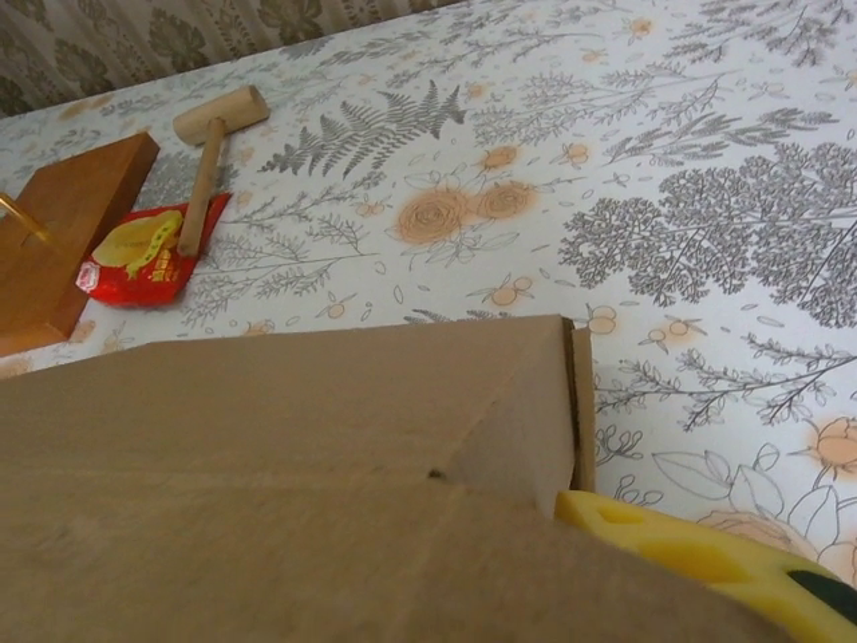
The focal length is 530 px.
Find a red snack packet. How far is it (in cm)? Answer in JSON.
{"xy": [135, 268], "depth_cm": 32.2}
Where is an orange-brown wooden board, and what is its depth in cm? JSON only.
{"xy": [78, 194], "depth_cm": 41.4}
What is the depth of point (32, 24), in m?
0.56
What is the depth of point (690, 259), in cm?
23.1
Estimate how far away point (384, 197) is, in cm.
32.2
